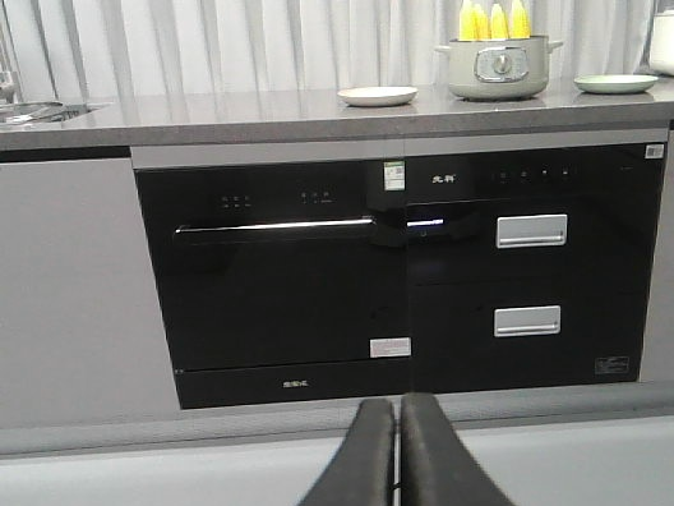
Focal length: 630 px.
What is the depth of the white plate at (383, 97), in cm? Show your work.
Actual size ~ 18.0 cm
Edge pixels: (338, 97), (415, 97)
Size in the image = 415 - 338 = 77 px
Depth = focal length * actual size / size in the image = 630 * 18.0 / 77 = 147.3 cm
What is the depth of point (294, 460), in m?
1.560
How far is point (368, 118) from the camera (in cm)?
134.0
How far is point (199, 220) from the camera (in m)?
1.405
